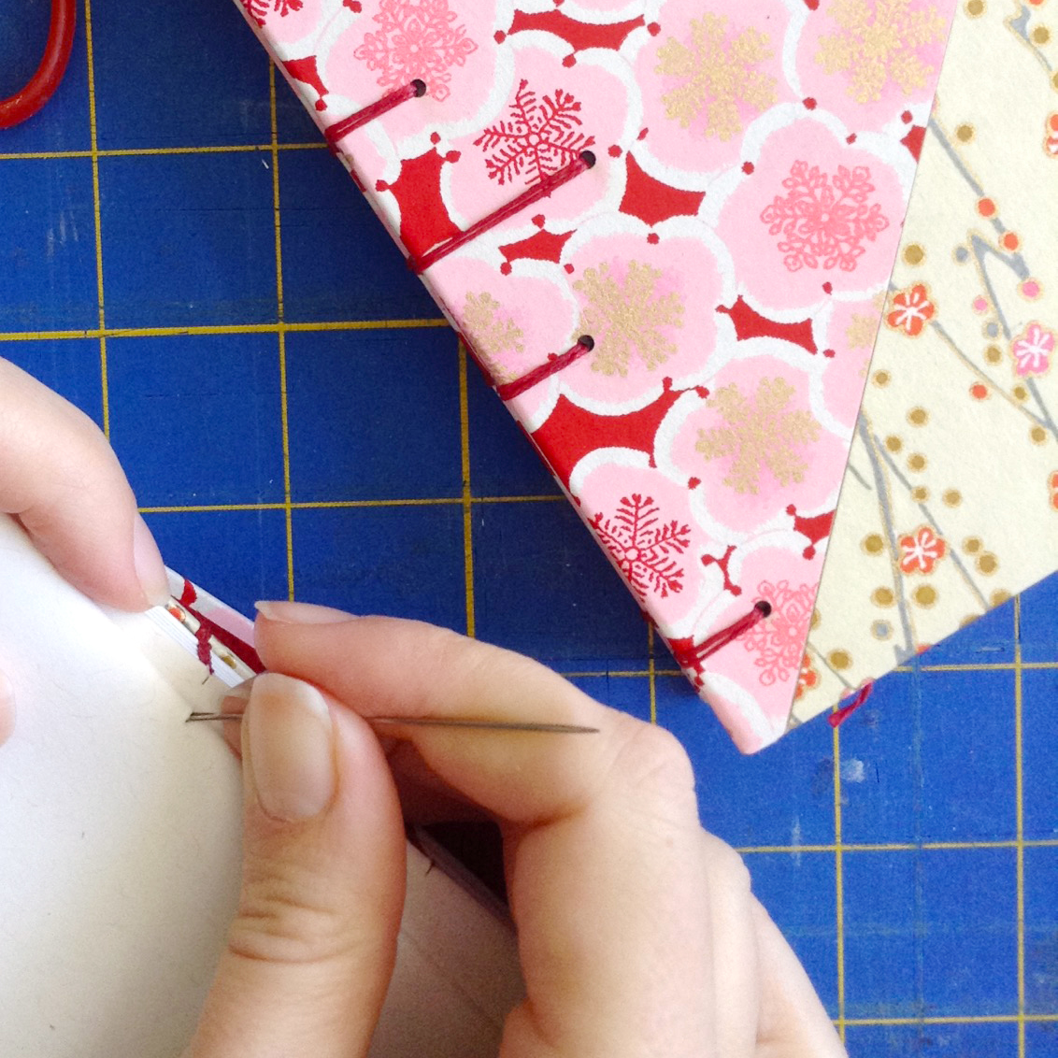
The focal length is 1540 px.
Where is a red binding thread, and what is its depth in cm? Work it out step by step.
Location: (503, 213)
Edges: (413, 267), (595, 155)
Apparent size = sqrt((595 - 413)^2 + (267 - 155)^2) = 214 px
Actual size: about 2.8 cm
Distance = focal length * actual size / apparent size = 1540 * 2.8 / 214 = 20.1 cm
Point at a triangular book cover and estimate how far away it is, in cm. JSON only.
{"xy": [612, 181], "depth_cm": 20.4}
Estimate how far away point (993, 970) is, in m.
0.233
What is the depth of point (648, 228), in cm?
20.4
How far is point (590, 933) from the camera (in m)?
0.152
